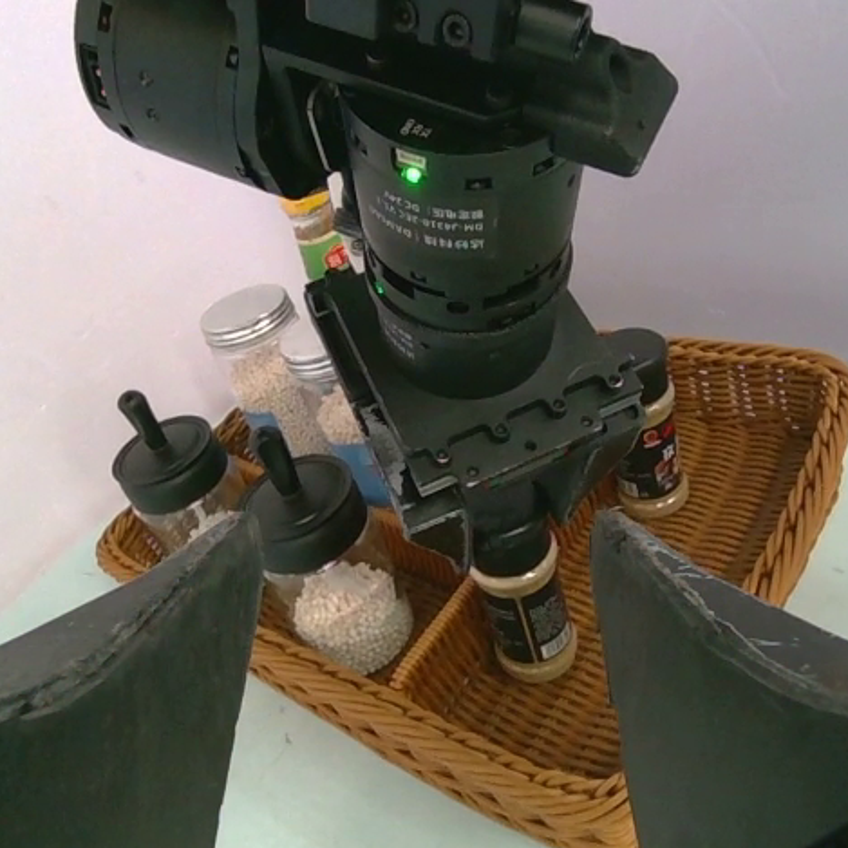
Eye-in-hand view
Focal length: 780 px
TCP to the black cap located at (x=304, y=501) along tool axis - 132 mm
sideways move to the black cap located at (x=304, y=501) - left 60 mm
